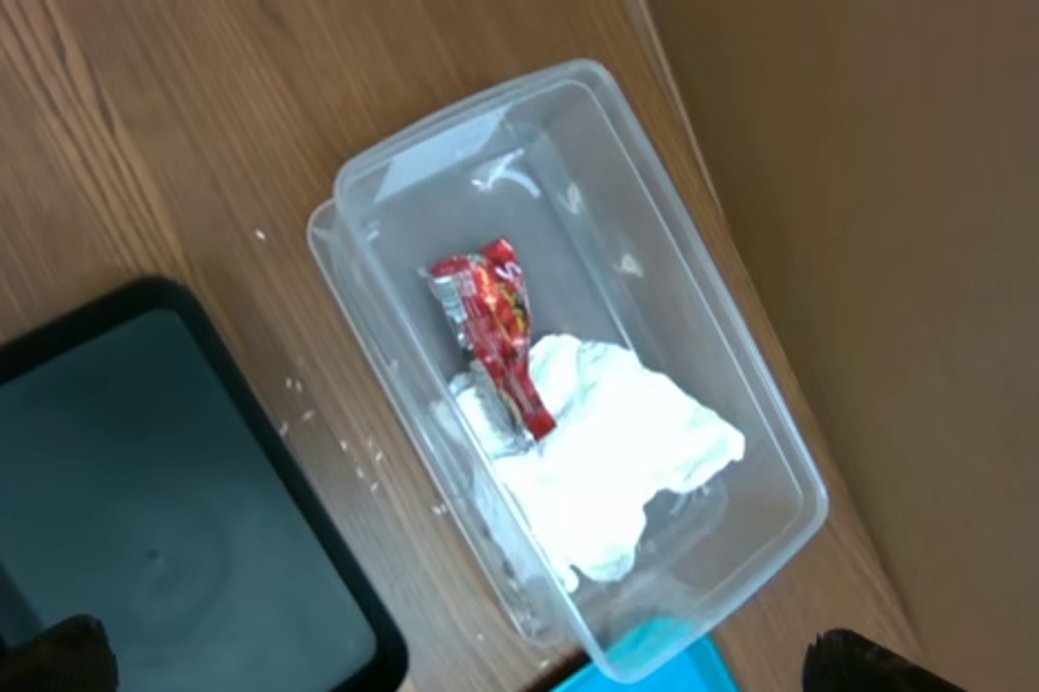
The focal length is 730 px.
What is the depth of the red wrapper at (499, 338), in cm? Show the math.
True size ≈ 12.8 cm
Edge pixels: (468, 254), (537, 440)
Apparent size = √((537 − 468)² + (440 − 254)²) = 198 px
Distance from the camera = focal length × true size / apparent size = 730 × 12.8 / 198 = 47.2 cm
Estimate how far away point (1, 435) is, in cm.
38.9
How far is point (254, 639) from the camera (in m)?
0.42
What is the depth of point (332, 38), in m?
0.47
